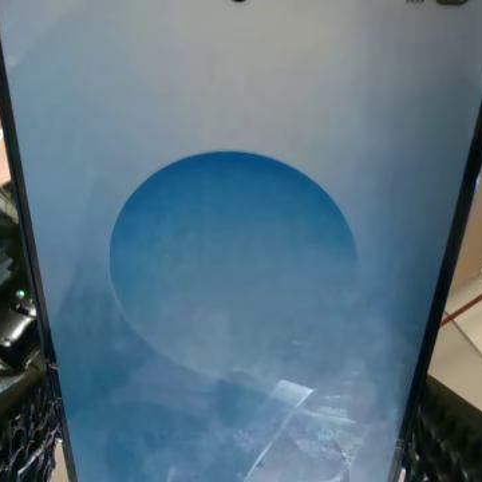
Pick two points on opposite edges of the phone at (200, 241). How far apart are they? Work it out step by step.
Actual size: about 7.7 cm
Endpoints: (26, 241), (459, 241)
Size in the image = 459 - 26 = 433 px
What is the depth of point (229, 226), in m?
0.076
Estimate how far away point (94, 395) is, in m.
0.089
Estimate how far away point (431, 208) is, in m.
0.073
